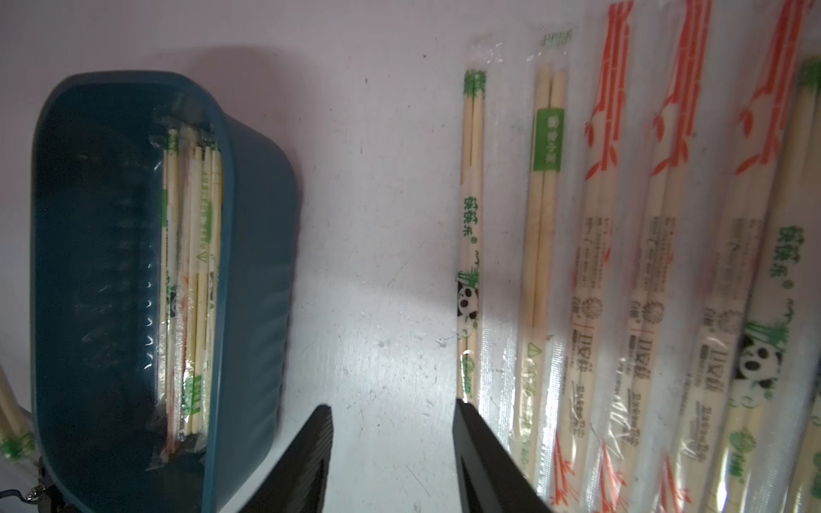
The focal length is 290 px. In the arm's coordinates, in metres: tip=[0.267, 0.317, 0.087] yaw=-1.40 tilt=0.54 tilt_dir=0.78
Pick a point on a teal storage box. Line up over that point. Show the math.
Teal storage box: pixel (95, 157)
Where the gripper would land: (443, 348)
Offset right in the image ≈ -0.237 m
Offset up in the image ≈ 0.110 m
Image right, in the arm's axes = (cos(yaw), sin(yaw)) = (cos(-1.40), sin(-1.40)) = (0.170, -0.985)
Image up, in the arm's axes = (-sin(yaw), cos(yaw)) = (0.985, 0.170)
Move = offset right × image right + offset up × image up = -0.237 × (0.170, -0.985) + 0.110 × (0.985, 0.170) = (0.068, 0.252) m
Goal = tip + move = (0.267, 0.317) + (0.068, 0.252) = (0.335, 0.569) m
Length of the move = √(0.068² + 0.252²) = 0.261 m
Lined up before moving (within 0.02 m)? 0.261 ≥ 0.02, so no
